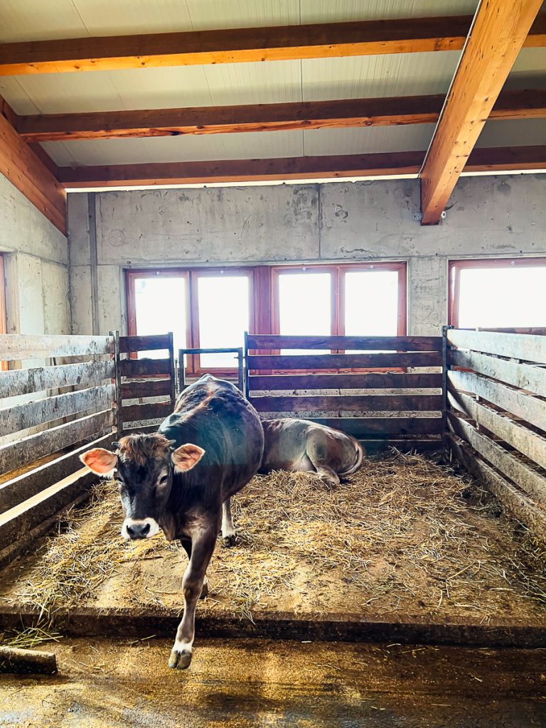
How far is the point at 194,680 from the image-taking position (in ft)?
6.63

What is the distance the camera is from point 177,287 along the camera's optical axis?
7.58 m

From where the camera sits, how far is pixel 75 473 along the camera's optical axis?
4.41 meters

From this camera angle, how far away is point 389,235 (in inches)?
276

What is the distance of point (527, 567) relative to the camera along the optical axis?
2793 millimetres

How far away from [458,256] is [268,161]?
3.14 metres

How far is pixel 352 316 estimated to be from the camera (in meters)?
7.38

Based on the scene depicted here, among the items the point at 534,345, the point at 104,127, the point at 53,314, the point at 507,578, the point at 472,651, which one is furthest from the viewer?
the point at 53,314

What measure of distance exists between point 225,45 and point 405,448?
470cm

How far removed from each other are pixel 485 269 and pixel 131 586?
658 cm

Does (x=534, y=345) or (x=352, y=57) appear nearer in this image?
(x=534, y=345)

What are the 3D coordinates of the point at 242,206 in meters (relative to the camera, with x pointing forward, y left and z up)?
(7.21, 0.46, 2.42)

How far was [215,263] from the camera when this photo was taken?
7.28m

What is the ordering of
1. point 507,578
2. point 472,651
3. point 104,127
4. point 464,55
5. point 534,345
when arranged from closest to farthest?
point 472,651, point 507,578, point 534,345, point 464,55, point 104,127

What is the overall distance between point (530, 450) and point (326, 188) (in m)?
5.12

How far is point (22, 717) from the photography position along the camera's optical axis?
185cm

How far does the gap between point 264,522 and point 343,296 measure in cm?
453

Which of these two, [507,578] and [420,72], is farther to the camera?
[420,72]

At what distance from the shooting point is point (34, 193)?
642cm

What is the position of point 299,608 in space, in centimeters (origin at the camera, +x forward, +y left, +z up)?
(239, -14, -125)

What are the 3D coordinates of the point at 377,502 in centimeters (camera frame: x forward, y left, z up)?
(400, -89, -118)

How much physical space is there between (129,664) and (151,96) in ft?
19.5

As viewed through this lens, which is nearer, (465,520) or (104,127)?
(465,520)
